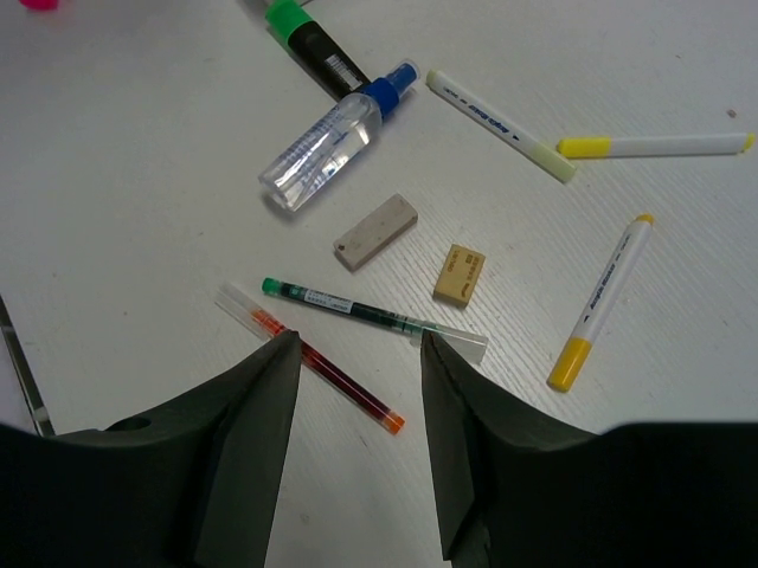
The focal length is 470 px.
Q: Can you confirm the jaws are lined up with the grey eraser near (x=396, y=215) to within 0.03 m? Format: JSON
A: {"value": false}
Q: Straight-line distance, gripper fingertips to the beige eraser near (x=456, y=283) (m)? A rough figure will do. Format: JSON
A: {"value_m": 0.14}
Q: How far must the jaws travel forward to reach the level of the grey eraser near (x=396, y=215) (m)? A rough figure will do. Format: JSON
A: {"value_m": 0.14}
